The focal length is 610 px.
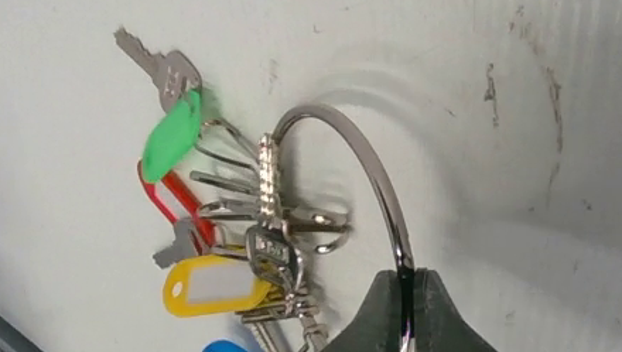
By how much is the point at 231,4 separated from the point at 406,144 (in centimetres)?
7.8

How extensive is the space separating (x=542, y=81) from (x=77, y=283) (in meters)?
0.313

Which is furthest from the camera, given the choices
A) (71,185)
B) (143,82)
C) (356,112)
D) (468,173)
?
(71,185)

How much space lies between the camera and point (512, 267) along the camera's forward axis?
152mm

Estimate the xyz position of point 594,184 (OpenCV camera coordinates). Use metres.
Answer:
(0.064, 0.002, 0.129)

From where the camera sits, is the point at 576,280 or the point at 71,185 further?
the point at 71,185

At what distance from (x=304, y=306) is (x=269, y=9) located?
9.8 cm

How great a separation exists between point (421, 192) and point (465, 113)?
2.8cm

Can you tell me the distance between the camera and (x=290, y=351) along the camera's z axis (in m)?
0.240

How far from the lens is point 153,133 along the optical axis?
24.7cm

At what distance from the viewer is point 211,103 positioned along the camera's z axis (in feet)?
0.746

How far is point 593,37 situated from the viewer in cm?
12.2

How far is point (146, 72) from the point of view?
25.4cm

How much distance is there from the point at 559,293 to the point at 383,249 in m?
0.057

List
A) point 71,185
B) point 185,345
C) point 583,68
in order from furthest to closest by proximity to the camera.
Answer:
point 71,185 → point 185,345 → point 583,68

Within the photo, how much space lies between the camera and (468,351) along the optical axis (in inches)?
3.47

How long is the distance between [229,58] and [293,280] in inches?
3.03

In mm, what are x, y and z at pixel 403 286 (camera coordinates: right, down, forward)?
(20, 23, 127)

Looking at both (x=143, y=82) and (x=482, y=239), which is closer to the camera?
(x=482, y=239)

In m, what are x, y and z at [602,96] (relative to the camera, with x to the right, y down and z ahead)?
(0.062, -0.017, 0.123)

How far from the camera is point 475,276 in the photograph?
16.1 centimetres

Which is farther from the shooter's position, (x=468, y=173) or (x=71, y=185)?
(x=71, y=185)

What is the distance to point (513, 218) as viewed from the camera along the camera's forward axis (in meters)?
0.147
